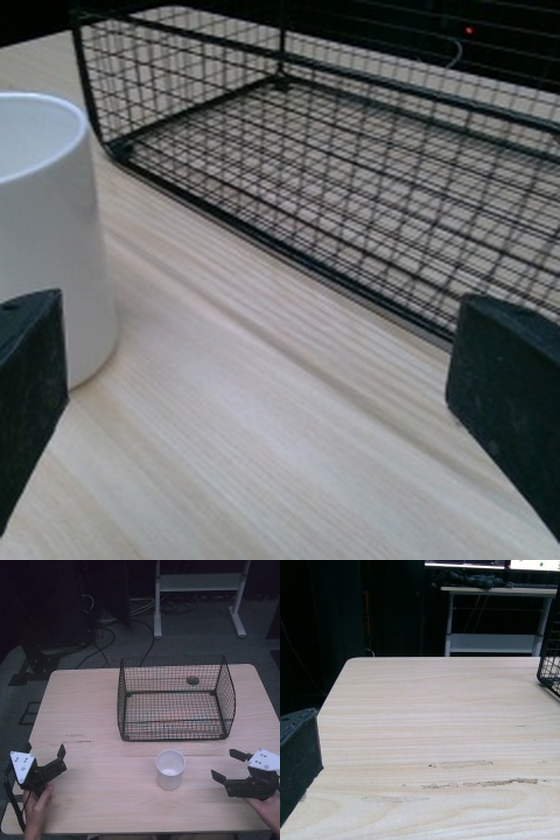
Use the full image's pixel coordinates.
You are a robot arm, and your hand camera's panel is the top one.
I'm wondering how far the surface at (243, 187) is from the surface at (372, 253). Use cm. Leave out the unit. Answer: 9.7
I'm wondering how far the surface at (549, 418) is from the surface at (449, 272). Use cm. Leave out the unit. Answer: 20.8
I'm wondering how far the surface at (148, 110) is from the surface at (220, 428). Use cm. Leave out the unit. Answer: 31.2
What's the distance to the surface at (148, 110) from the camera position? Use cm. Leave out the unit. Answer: 41.8
